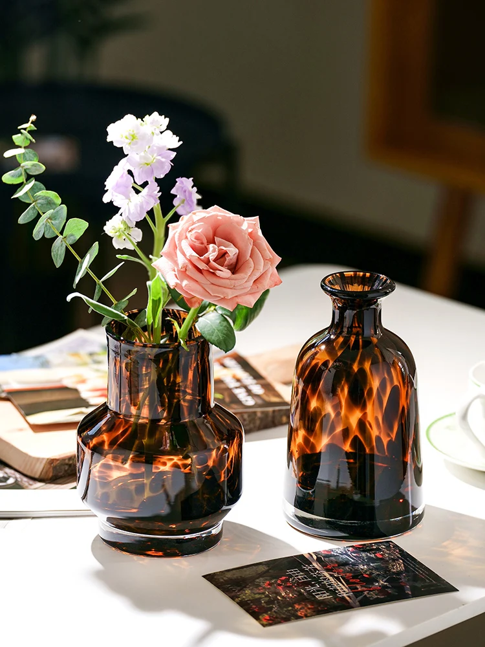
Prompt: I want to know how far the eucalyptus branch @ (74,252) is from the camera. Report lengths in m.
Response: 1.011 meters.

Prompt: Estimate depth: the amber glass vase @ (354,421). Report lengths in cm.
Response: 104.9 centimeters.

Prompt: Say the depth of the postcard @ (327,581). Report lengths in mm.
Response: 1015 millimeters.

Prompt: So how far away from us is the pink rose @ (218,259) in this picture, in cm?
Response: 95.3 centimeters.

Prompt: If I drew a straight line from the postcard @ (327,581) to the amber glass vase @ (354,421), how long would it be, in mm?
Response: 117 millimeters.

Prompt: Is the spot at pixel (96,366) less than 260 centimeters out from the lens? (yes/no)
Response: Yes.

